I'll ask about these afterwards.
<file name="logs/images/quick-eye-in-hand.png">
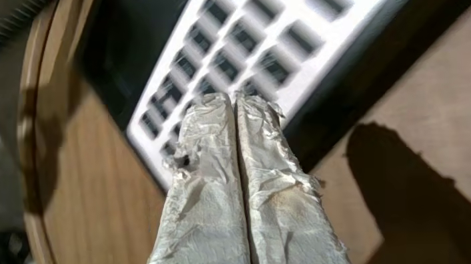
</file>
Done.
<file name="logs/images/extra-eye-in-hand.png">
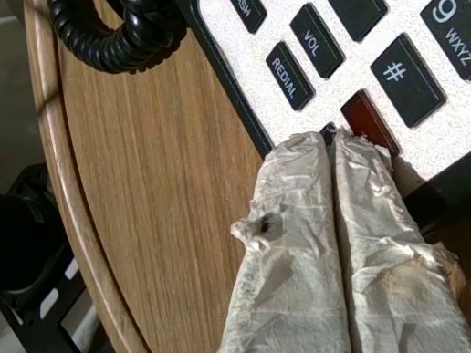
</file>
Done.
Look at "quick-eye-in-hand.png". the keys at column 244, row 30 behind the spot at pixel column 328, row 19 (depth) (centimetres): 2.3
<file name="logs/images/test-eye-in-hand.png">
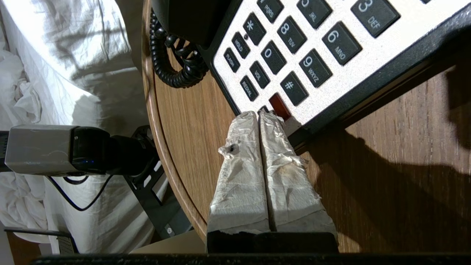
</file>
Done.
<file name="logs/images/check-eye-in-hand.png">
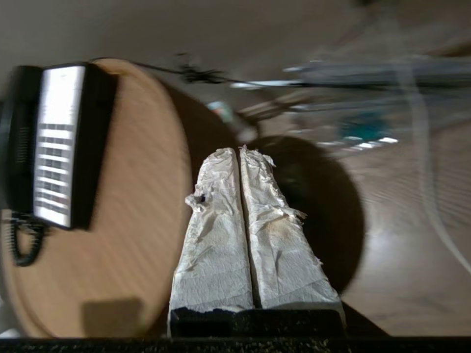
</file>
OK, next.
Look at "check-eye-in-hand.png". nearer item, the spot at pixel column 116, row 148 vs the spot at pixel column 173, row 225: spot at pixel column 173, row 225
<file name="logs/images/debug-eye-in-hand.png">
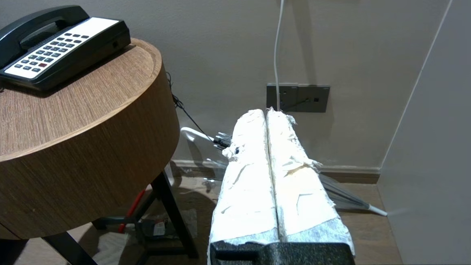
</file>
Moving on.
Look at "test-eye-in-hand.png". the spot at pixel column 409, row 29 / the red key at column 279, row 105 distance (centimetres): 6.4
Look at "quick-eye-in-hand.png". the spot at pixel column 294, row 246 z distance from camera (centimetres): 8.0
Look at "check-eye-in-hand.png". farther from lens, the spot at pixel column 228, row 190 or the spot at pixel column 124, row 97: spot at pixel column 124, row 97
